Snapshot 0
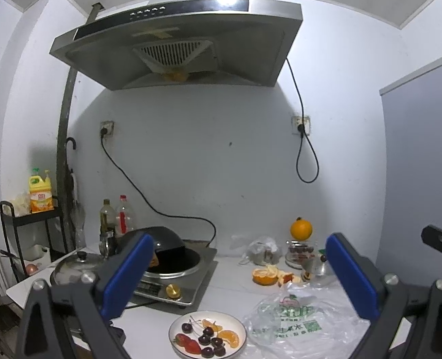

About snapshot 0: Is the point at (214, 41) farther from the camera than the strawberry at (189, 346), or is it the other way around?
The more distant is the point at (214, 41).
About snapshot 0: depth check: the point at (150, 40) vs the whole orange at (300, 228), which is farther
That's the whole orange at (300, 228).
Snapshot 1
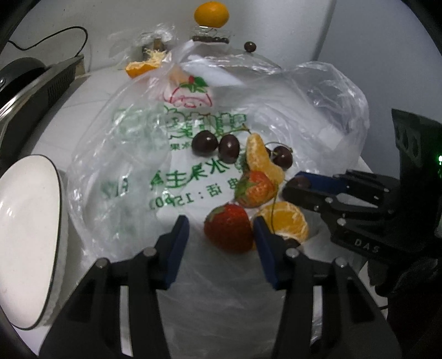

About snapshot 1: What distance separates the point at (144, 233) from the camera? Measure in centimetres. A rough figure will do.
12 cm.
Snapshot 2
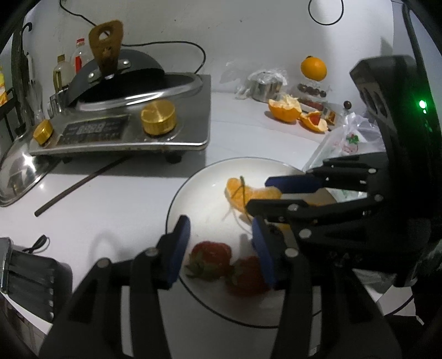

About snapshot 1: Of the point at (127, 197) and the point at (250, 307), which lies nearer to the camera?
The nearer one is the point at (250, 307).
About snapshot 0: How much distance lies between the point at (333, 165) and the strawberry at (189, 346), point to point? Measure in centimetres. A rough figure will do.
Estimated: 94 cm.
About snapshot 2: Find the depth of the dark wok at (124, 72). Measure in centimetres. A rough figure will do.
Around 25 cm.
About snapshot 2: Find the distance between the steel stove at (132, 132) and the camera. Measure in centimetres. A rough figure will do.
Roughly 17 cm from the viewpoint.
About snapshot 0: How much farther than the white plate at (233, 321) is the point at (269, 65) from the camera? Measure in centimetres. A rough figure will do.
Looks like 27 cm.
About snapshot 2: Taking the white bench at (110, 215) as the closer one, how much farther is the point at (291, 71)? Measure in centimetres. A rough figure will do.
Estimated 37 cm.
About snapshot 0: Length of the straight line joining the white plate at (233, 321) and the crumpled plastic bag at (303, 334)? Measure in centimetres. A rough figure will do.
My estimate is 19 cm.
